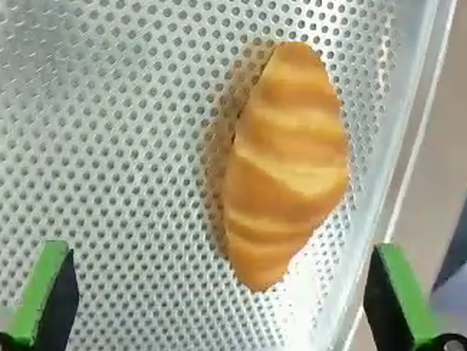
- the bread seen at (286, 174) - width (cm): 6.3
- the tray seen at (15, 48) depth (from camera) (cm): 23.9
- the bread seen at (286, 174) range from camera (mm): 256
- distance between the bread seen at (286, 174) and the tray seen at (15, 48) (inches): 5.8
